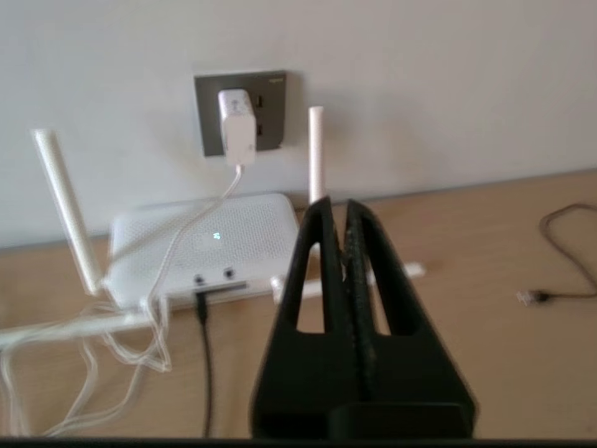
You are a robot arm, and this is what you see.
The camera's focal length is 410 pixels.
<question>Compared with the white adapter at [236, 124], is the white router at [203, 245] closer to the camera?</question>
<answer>No</answer>
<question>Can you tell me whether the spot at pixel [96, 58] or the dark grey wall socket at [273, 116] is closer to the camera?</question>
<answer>The spot at pixel [96, 58]</answer>
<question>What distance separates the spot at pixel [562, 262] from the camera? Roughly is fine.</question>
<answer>48 cm</answer>
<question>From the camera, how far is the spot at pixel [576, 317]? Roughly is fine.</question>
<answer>42 cm</answer>
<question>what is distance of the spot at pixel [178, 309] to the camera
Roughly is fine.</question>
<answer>41 cm</answer>
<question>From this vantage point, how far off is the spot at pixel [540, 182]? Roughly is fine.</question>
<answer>58 cm</answer>
